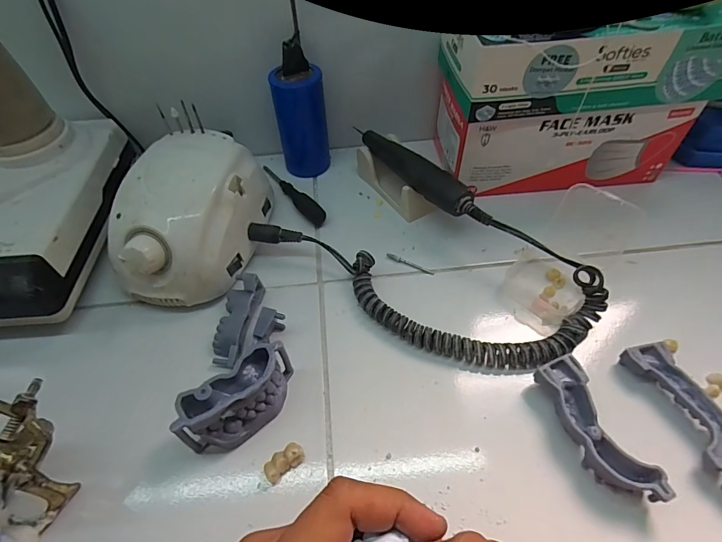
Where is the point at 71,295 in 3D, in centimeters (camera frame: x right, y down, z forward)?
(-22.7, 1.9, 31.0)

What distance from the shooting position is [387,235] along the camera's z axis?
1.237 feet

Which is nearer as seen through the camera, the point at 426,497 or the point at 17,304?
the point at 426,497

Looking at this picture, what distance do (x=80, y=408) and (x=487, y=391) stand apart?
28.6 centimetres

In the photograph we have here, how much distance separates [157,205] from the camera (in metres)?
0.30

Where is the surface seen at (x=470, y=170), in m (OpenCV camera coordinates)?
(0.100, -0.092, 0.377)

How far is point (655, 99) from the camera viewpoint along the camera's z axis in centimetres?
33.0

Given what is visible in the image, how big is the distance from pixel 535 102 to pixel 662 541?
297 mm

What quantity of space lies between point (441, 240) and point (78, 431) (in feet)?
1.04

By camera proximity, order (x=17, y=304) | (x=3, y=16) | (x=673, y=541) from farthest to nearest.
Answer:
(x=3, y=16) > (x=17, y=304) > (x=673, y=541)

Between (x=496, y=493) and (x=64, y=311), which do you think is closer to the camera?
(x=496, y=493)

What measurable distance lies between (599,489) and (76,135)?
0.48 m

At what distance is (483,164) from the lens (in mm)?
372

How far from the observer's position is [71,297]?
310mm

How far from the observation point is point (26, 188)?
32.2 cm

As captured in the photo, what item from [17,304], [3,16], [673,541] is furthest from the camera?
[3,16]

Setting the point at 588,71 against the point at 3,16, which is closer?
the point at 588,71

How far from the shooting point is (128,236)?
11.66 inches

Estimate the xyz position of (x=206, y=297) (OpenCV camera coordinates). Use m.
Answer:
(-0.124, 0.021, 0.321)

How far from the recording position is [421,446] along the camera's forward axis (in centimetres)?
26.3

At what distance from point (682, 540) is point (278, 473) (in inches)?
9.02

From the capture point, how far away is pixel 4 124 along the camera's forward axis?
30.4cm

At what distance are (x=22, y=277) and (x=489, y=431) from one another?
337 mm
